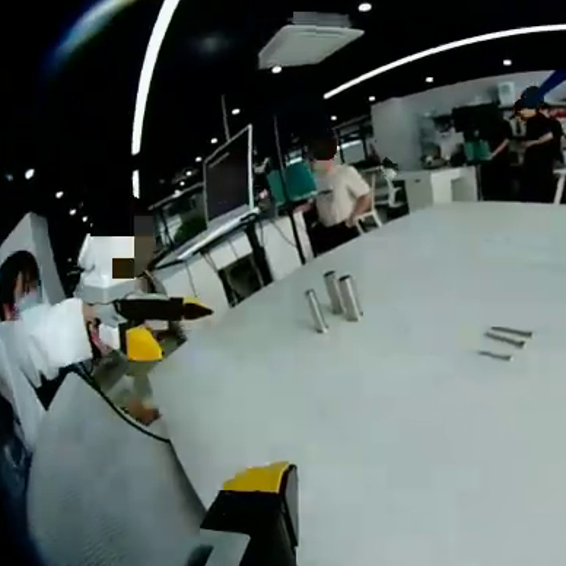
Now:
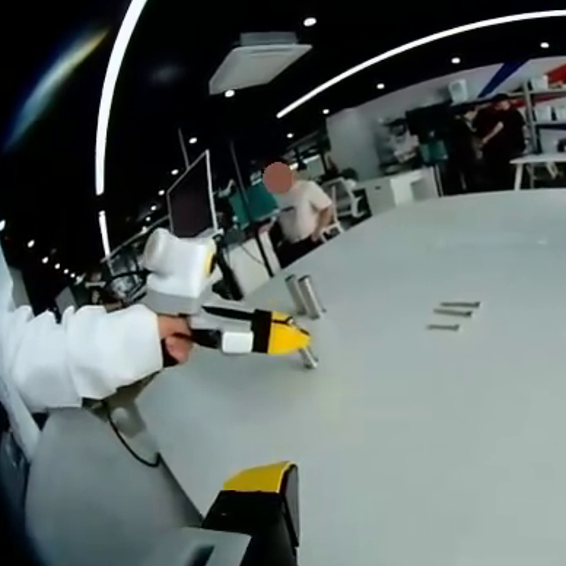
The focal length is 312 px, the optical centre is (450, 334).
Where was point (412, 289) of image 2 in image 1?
[457, 303]
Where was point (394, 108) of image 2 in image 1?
[441, 103]
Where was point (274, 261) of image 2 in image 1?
[307, 244]
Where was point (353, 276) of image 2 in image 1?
[394, 278]
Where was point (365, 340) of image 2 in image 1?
[406, 356]
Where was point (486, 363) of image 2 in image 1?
[536, 403]
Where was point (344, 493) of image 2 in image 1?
[380, 528]
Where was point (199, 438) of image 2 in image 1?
[216, 435]
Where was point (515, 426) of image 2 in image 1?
[562, 477]
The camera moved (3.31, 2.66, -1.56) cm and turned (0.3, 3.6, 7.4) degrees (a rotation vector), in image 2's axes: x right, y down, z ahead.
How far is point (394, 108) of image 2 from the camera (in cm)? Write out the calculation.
Same point in image 1: (441, 103)
Lens distortion: too large to triangulate
Depth by eye ≈ 441.4 cm
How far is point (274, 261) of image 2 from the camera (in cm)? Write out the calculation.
Same point in image 1: (307, 244)
Lens distortion: too large to triangulate
Depth by eye ≈ 208.1 cm
